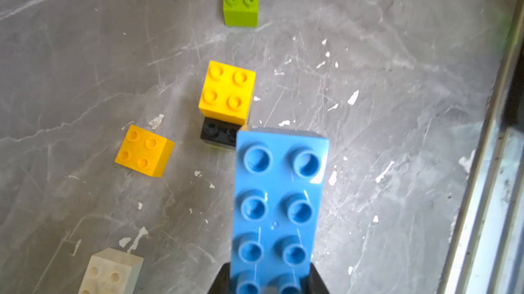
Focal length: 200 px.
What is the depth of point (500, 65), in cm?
21.8
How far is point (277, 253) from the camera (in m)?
0.076
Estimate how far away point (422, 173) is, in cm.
19.9
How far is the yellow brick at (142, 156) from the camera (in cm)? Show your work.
True span ≈ 3.1 cm
Endpoints: (137, 170), (152, 133)
Span in the image = √((152 - 137)² + (170 - 133)²) = 40 px
Distance = focal length · true span / span in the image = 200 · 3.1 / 40 = 15.5 cm
